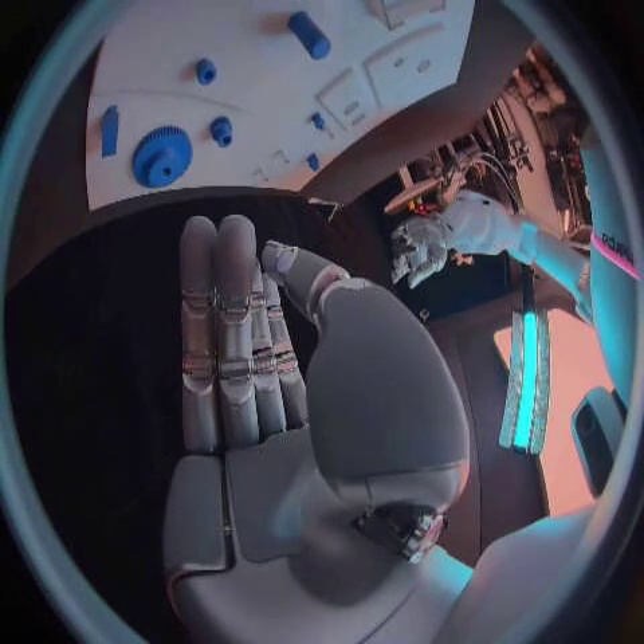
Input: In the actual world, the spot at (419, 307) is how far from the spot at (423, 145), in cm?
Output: 244.0 cm
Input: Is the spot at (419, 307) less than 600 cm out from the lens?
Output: yep
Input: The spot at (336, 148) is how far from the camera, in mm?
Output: 288 mm
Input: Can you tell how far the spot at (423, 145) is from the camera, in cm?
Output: 41.5 cm
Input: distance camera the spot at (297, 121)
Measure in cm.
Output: 18.2 cm
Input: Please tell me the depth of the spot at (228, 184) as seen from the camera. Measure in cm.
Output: 22.8 cm
